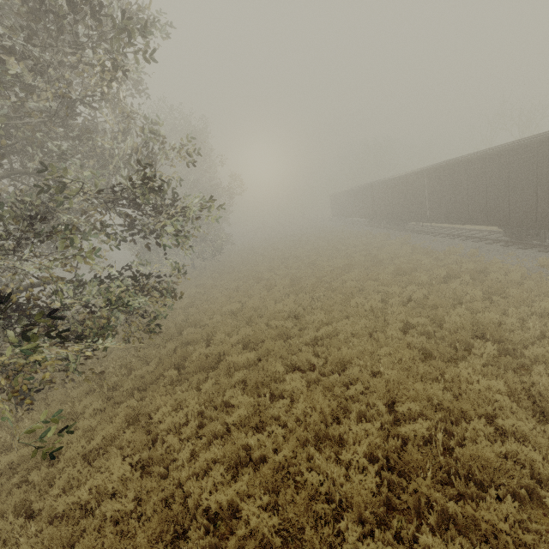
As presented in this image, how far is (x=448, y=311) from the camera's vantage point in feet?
31.4

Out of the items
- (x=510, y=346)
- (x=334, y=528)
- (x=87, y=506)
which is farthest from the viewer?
(x=510, y=346)

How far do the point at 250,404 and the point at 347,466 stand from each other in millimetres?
2551

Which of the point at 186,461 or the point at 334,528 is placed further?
the point at 186,461

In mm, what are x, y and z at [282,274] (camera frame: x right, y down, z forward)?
(584, 31, 19656)

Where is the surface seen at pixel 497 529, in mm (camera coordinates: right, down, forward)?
(2889, 3299, 3549)

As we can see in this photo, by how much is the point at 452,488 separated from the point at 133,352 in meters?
10.9

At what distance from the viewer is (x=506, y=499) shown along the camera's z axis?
389 cm

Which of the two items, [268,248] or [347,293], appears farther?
[268,248]

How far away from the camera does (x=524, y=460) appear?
430 cm

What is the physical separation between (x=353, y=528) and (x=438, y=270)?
11.8 meters

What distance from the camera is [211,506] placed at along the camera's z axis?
446cm

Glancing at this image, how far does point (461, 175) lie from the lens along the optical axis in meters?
15.5

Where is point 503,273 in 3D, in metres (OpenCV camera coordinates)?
(9.42, -0.05, 11.31)

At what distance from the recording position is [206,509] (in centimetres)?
486

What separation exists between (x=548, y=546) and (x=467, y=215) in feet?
51.6

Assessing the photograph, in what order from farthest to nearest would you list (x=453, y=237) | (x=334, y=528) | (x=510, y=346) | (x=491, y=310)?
(x=453, y=237) → (x=491, y=310) → (x=510, y=346) → (x=334, y=528)

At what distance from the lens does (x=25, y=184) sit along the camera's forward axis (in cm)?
794

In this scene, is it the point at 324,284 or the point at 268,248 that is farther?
the point at 268,248

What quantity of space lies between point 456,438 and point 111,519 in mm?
6255

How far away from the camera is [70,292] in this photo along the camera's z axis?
7.79m

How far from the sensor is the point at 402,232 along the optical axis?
81.0 feet
